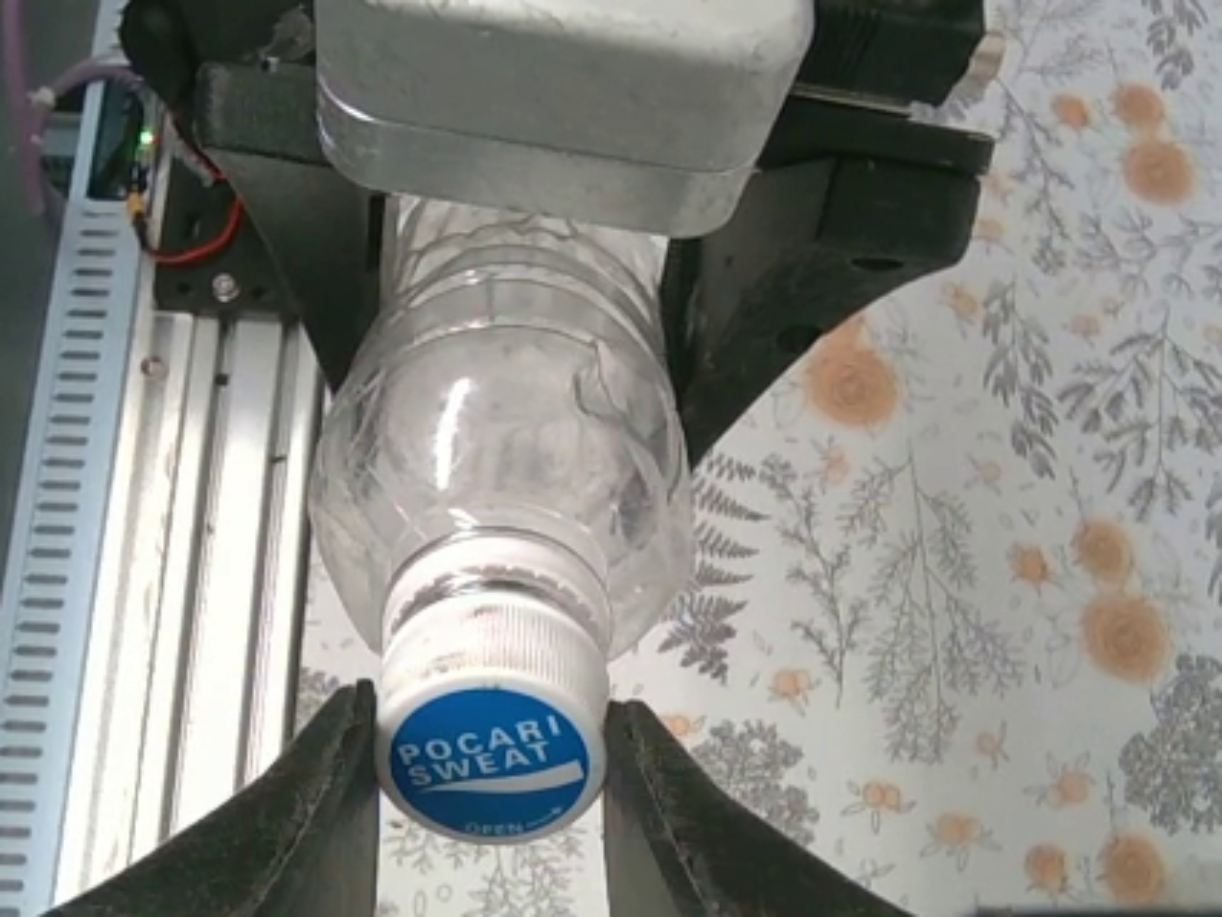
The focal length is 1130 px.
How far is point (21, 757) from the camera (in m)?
0.482
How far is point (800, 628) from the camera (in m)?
0.517
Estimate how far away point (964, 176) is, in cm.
15.2
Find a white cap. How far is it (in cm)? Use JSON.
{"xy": [490, 679], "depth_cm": 13.2}
